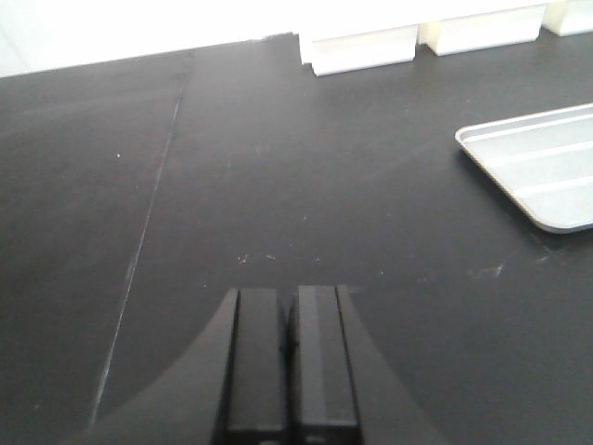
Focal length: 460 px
[request] What's the camera's distance to pixel x=22, y=357? Tell me briefly.
[reply] It's 28.1 centimetres away.
[request] Compared with pixel x=514, y=332, is pixel x=418, y=38 closer to the camera? Write 1 for yes and 0 for no.
[reply] 0
[request] Depth-wise, which is further back, pixel x=141, y=217 or pixel x=196, y=77? Tell me briefly.
[reply] Pixel x=196, y=77, it's more distant.
[request] Find the real distance, not the image one, between pixel x=168, y=339 and pixel x=418, y=38. Tell me briefly.
[reply] Somewhere around 50.6 centimetres.
[request] Kindly provide the distance between pixel x=22, y=357 and pixel x=196, y=77. Tell me briefly.
[reply] 45.5 centimetres or so.
[request] the depth at pixel x=90, y=269? Tell me briefly.
[reply] The camera is 33.8 centimetres from pixel x=90, y=269.
